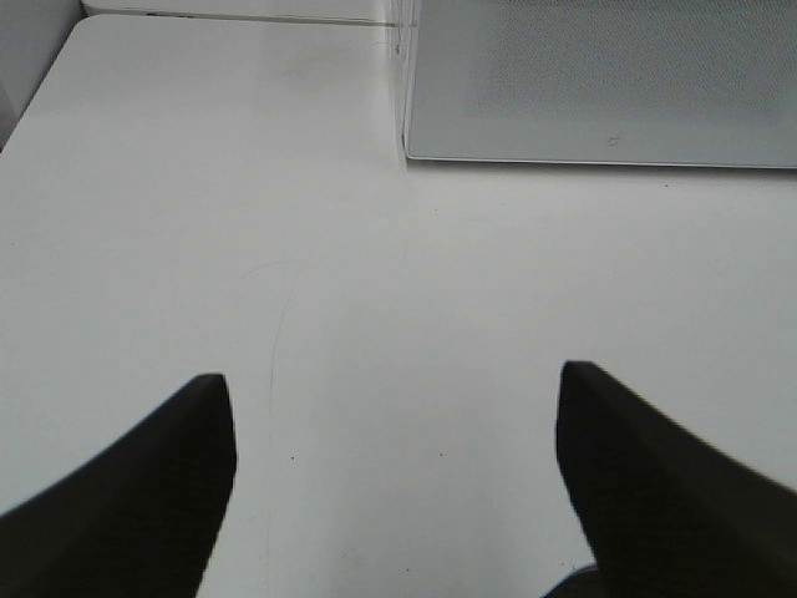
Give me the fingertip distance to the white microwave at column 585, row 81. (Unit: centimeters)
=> 39.1
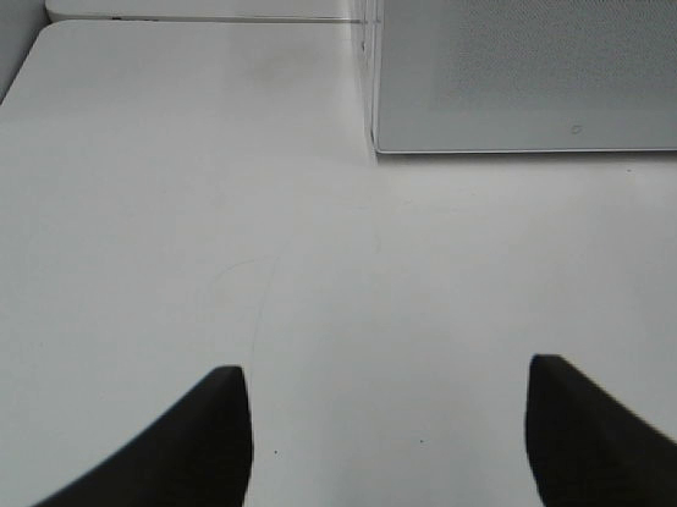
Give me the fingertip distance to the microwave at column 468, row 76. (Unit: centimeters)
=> 39.1
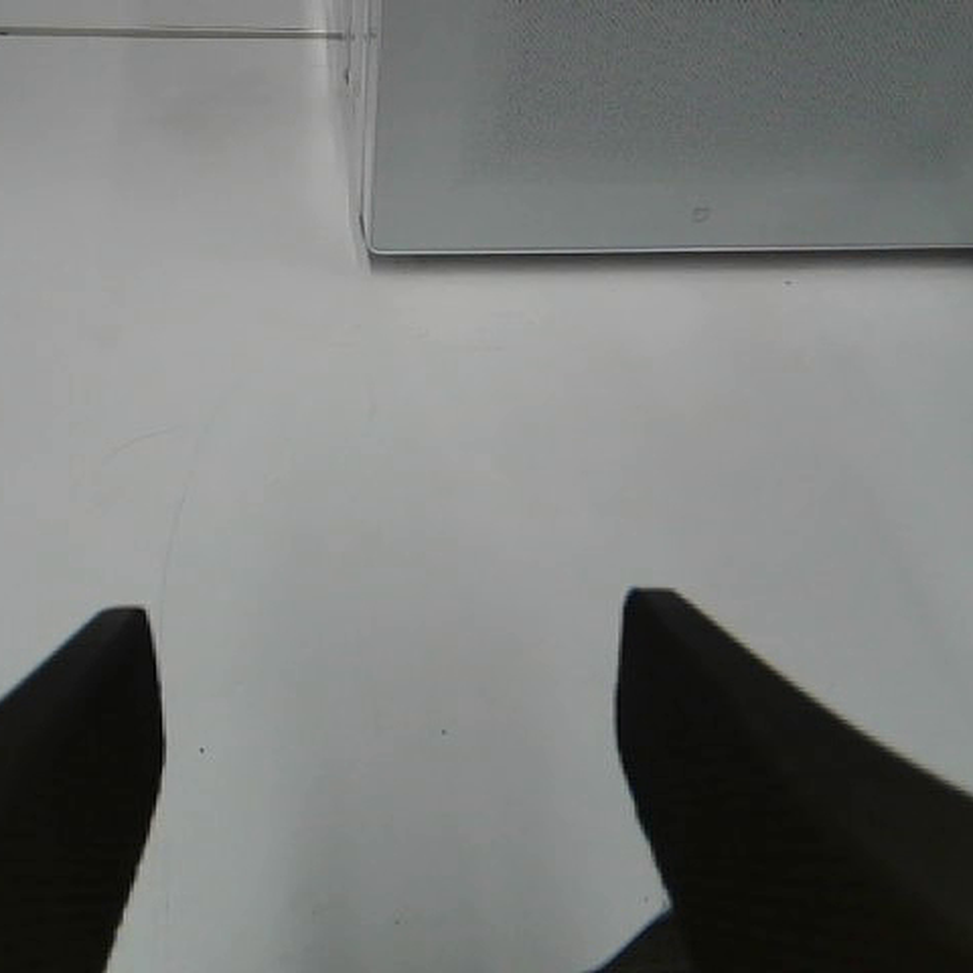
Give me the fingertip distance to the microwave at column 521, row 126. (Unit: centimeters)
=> 39.1
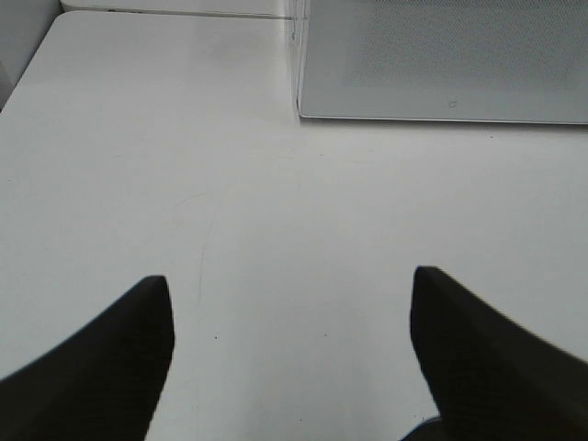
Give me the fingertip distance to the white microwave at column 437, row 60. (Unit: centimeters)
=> 39.3
